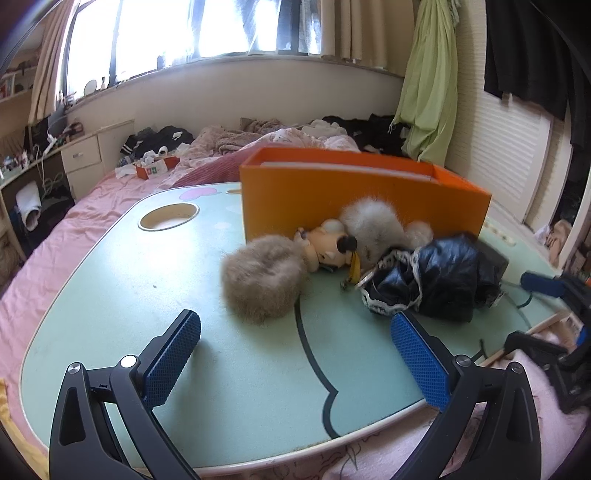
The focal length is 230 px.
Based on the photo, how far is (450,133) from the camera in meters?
0.811

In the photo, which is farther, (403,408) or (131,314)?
(131,314)

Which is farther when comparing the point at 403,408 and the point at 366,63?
the point at 366,63

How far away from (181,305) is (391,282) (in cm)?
13.3

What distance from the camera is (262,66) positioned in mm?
1074

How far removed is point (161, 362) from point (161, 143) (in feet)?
4.716

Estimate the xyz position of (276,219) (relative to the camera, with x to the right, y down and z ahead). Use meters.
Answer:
(-0.014, -0.024, 0.181)

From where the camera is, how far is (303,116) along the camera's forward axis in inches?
50.25

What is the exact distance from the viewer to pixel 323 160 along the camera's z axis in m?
0.270

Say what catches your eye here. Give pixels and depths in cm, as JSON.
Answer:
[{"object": "pale green table", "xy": [111, 314], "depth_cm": 11.8}, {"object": "brown fur pom", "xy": [262, 281], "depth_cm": 12.2}, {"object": "small doll", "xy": [329, 247], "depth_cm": 15.8}, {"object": "white fur ball", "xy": [373, 225], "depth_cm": 14.8}, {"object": "orange box", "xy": [362, 192], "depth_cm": 16.6}]

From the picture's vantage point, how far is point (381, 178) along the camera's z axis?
0.526 ft

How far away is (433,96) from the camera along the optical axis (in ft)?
2.522

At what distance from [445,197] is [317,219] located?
0.382ft

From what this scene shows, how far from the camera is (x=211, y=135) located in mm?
1108

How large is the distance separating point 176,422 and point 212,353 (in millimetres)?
45

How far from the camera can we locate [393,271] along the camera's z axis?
0.412ft

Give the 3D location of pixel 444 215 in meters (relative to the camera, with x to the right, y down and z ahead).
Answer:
(0.135, -0.030, 0.172)

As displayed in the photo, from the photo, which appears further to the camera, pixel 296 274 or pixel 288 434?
pixel 296 274
